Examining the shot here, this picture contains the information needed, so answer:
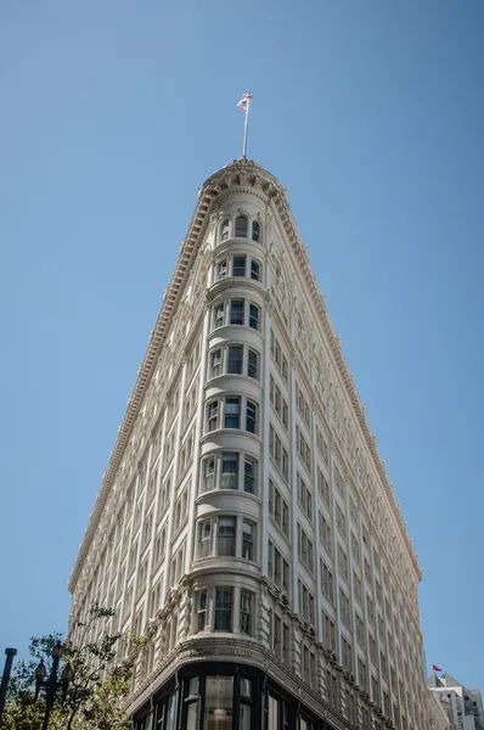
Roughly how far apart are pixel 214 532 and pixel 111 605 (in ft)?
114

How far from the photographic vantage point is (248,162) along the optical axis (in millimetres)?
57906

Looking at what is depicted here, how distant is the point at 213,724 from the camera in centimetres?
3403

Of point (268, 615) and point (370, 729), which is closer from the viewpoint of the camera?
point (268, 615)

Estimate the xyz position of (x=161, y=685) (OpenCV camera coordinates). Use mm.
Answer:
(-4280, 16961, 40344)

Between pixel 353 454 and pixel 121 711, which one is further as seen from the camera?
pixel 353 454

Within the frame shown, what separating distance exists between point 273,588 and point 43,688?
42.7ft

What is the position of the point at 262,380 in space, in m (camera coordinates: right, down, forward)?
(1.25, 0.95, 47.41)

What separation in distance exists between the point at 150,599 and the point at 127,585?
38.2 ft

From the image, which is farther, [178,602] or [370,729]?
[370,729]

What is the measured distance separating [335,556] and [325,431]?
1153 cm

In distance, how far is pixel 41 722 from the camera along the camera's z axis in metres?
42.0

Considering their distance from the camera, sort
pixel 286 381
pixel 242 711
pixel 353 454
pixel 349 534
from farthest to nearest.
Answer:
pixel 353 454 → pixel 349 534 → pixel 286 381 → pixel 242 711

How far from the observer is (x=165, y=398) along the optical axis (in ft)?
205

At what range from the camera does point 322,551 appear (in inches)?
2141

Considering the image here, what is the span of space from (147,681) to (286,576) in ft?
32.7

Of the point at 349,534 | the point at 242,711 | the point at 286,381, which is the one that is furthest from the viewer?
the point at 349,534

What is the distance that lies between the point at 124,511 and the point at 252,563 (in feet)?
130

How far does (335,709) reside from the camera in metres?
47.9

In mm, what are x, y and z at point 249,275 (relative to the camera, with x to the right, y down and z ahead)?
(537, -6072, 51781)

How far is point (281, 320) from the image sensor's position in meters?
54.5

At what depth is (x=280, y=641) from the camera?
4119 centimetres

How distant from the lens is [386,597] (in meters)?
79.9
